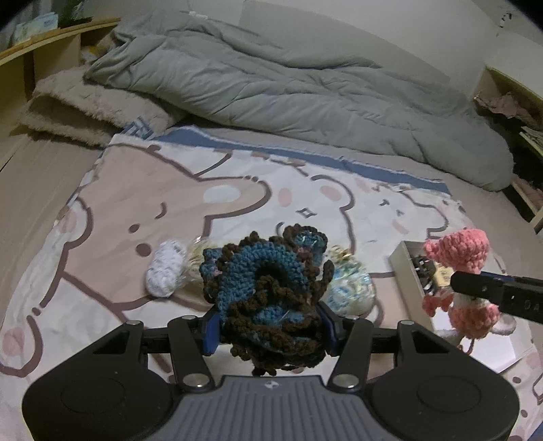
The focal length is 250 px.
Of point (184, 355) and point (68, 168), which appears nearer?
point (184, 355)

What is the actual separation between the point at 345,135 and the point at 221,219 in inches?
20.44

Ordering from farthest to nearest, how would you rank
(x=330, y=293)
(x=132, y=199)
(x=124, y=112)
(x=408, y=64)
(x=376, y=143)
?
(x=408, y=64) → (x=376, y=143) → (x=124, y=112) → (x=132, y=199) → (x=330, y=293)

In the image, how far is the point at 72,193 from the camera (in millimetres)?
382

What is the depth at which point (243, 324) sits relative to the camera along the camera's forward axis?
0.385 feet

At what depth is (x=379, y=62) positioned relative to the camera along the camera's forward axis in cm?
90.2

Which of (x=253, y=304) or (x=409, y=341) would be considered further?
(x=253, y=304)

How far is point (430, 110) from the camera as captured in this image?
0.870 metres

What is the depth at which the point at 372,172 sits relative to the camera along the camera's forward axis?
63.2 cm

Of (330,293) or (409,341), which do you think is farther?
(330,293)

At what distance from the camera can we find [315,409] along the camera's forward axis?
0.050 meters

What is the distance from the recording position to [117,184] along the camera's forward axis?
0.393m

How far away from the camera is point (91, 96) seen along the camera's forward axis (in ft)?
1.362

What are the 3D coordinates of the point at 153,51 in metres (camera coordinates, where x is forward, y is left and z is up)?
(0.445, 0.299, 0.498)

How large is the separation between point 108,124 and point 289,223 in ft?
1.663

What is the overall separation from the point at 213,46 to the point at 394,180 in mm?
706

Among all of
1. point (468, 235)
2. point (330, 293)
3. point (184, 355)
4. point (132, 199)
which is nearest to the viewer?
point (184, 355)

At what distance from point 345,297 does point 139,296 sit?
272 mm

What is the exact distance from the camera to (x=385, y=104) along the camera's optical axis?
736 mm

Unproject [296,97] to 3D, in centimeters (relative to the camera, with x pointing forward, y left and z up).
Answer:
(65.4, -7.4, 44.2)

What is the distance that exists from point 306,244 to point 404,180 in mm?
651

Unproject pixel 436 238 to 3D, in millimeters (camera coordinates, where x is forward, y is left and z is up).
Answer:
(508, -390, 21)

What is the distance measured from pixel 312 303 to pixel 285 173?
423 millimetres
